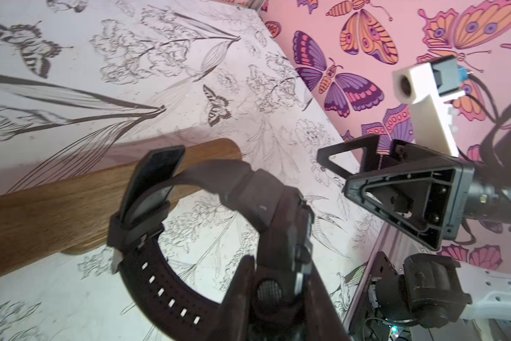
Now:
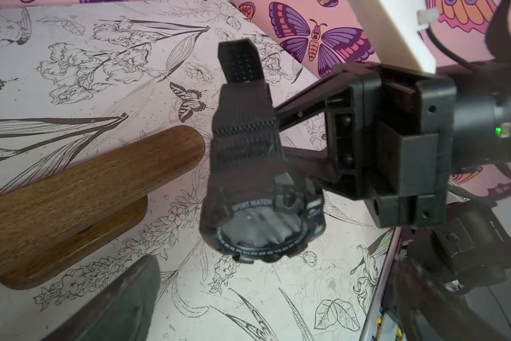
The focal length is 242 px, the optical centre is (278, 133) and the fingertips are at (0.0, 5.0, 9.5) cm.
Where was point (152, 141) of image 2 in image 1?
[206, 148]
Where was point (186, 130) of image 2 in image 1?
[231, 143]
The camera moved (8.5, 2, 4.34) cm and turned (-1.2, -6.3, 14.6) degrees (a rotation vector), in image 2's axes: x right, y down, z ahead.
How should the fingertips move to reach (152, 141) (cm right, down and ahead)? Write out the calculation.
In image 1: (206, 148)
Lens distortion: small
Corrected for the turn = (206, 148) rotated by (1.2, 6.3, -14.6) degrees = (239, 157)
Parallax in x = 239 − 152 = 87 px
Pixels from centre = 239 − 278 = -39 px
Depth = (focal length × move right − pixels from centre × move ahead) / parallax = (242 × 8.5 − (-39) × 4.34) / 87 = (2057 − (-169.26)) / 87 = 2226.26 / 87 = 25.6 cm
Right of the camera = (x − centre x) × depth / focal length = (152 − 278) × 25.6 / 242 = -13.3 cm
Down from the camera = (y − centre y) × depth / focal length = (141 − 133) × 25.6 / 242 = 0.8 cm
Offset = (right, down, depth) − fingertips = (-13.3, 0.8, 25.6) − (0.0, 5.0, 9.5) = (-13.3, -4.2, 16.1) cm
Would closing now pinch that exact spot? no
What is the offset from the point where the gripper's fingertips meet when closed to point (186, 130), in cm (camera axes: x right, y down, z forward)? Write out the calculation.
In image 1: (231, 143)
Lens distortion: small
Corrected for the turn = (231, 143) rotated by (1.2, 6.3, -14.6) degrees = (261, 146)
Parallax in x = 261 − 186 = 75 px
Pixels from centre = 261 − 278 = -17 px
Depth = (focal length × move right − pixels from centre × move ahead) / parallax = (242 × 8.5 − (-17) × 4.34) / 75 = (2057 − (-73.78)) / 75 = 2130.78 / 75 = 28.4 cm
Right of the camera = (x − centre x) × depth / focal length = (186 − 278) × 28.4 / 242 = -10.8 cm
Down from the camera = (y − centre y) × depth / focal length = (130 − 133) × 28.4 / 242 = -0.4 cm
Offset = (right, down, depth) − fingertips = (-10.8, -0.4, 28.4) − (0.0, 5.0, 9.5) = (-10.8, -5.4, 18.9) cm
Would closing now pinch that exact spot? no
